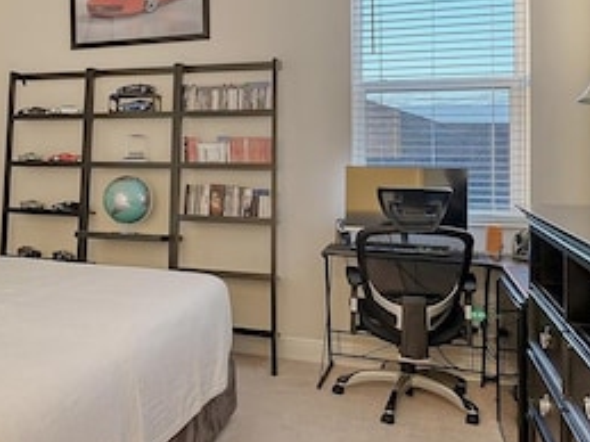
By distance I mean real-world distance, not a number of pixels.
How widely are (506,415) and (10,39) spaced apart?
12.5ft

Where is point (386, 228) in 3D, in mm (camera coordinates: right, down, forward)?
(404, 30, 3302)

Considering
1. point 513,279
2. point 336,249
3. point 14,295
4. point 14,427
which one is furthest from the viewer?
point 336,249

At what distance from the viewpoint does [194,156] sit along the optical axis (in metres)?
4.09

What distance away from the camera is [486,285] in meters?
3.81

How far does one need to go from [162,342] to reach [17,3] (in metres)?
3.26

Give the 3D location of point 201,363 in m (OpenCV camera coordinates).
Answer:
(-0.37, 0.54, 2.49)

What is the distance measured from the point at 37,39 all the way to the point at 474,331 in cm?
337

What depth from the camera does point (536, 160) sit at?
12.9 feet

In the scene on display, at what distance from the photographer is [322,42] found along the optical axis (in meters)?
4.01

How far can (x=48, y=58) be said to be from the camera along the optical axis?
425cm

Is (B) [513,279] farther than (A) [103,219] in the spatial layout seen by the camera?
No

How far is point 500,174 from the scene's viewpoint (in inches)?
158

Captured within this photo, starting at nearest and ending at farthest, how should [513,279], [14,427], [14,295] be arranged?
[14,427] < [14,295] < [513,279]

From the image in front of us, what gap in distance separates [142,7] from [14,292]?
244 centimetres

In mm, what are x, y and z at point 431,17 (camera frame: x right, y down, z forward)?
(761, -1200, 3996)

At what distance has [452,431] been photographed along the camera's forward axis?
3.26 m

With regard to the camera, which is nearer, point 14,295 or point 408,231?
point 14,295

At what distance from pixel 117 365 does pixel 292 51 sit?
2.71 meters

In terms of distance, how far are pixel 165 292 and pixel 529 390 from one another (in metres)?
1.27

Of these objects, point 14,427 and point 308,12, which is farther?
point 308,12

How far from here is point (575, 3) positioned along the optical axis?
384 centimetres

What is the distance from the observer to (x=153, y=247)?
4.27 m
